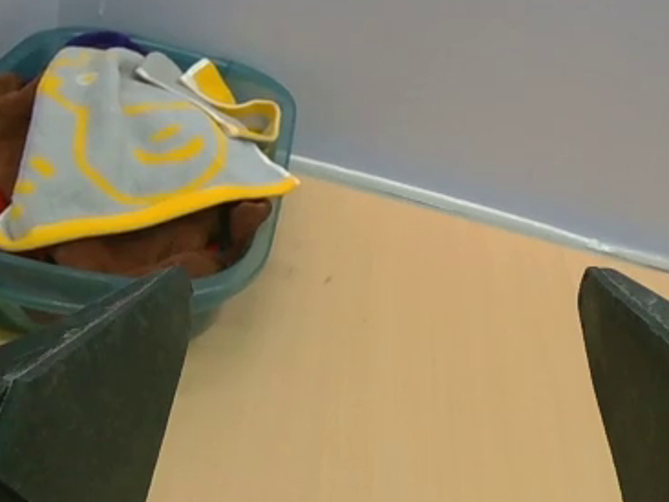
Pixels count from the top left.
Q1. Pick the nearer of pixel column 33, row 64 and pixel column 265, row 404. Reply in plain English.
A1. Of the two, pixel column 33, row 64 and pixel column 265, row 404, the one nearest the camera is pixel column 265, row 404.

Q2. Work out whether pixel column 209, row 156 or pixel column 660, row 48 is the more distant one. Reply in plain English.
A2. Of pixel column 209, row 156 and pixel column 660, row 48, the more distant from the viewpoint is pixel column 660, row 48.

Q3. Is pixel column 28, row 145 at less than 100 centimetres from the camera?
A3. Yes.

Q4. quick q: pixel column 605, row 477 under 100 centimetres from the cam?
A4. Yes.

Q5. Has pixel column 541, row 424 got more than 91 centimetres of space between it and the camera?
A5. No.

